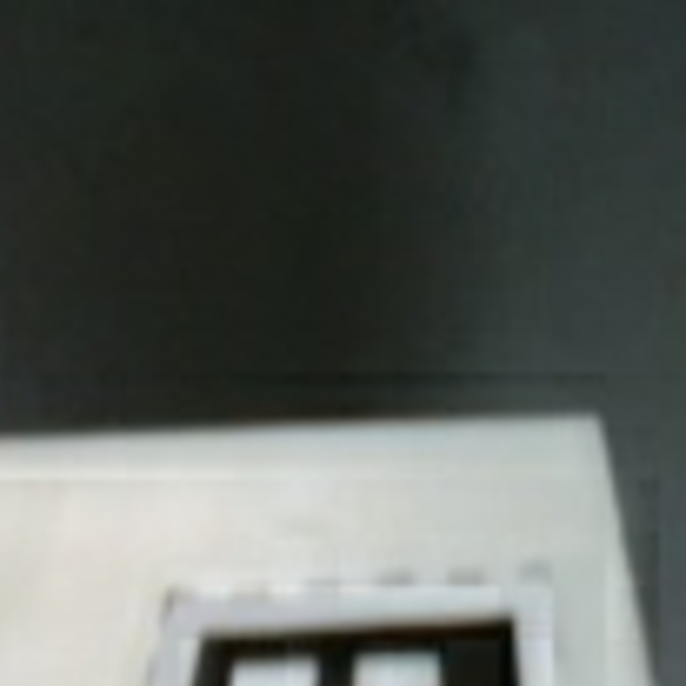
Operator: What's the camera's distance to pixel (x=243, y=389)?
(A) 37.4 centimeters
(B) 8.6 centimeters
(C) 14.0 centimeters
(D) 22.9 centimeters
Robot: (C) 14.0 centimeters
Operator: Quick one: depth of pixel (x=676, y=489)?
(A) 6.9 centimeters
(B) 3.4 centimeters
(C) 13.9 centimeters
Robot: (C) 13.9 centimeters
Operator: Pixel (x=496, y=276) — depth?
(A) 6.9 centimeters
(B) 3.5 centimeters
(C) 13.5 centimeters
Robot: (C) 13.5 centimeters
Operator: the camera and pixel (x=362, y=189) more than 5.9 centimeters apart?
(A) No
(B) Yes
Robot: (B) Yes
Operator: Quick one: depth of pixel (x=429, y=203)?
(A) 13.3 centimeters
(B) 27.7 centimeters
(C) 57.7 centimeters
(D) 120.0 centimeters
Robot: (A) 13.3 centimeters
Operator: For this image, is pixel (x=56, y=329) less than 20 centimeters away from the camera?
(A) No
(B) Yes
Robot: (B) Yes
